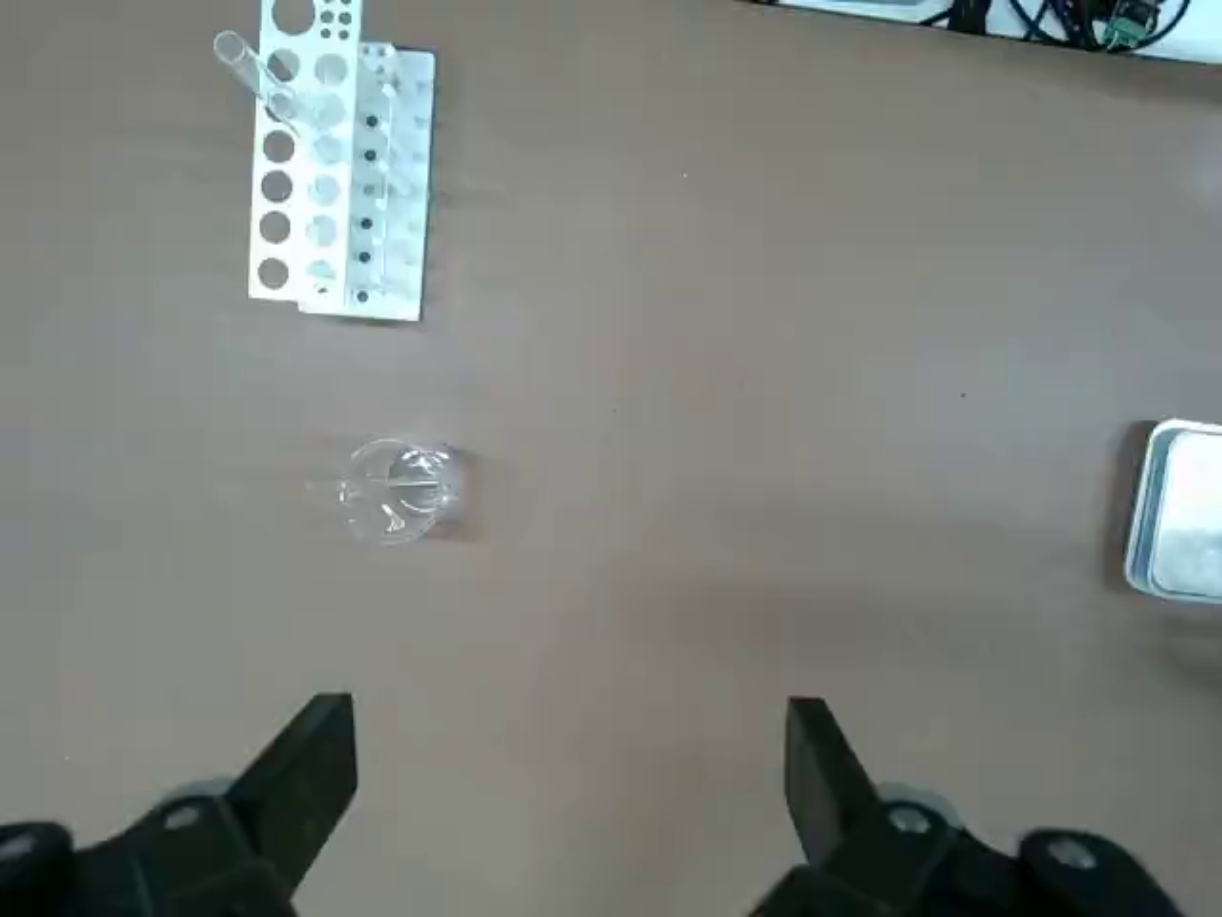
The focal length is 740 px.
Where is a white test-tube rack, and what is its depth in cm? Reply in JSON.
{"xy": [340, 157], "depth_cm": 52.1}
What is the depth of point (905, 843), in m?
0.091
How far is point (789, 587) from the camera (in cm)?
64.5
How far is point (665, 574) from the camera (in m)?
0.643
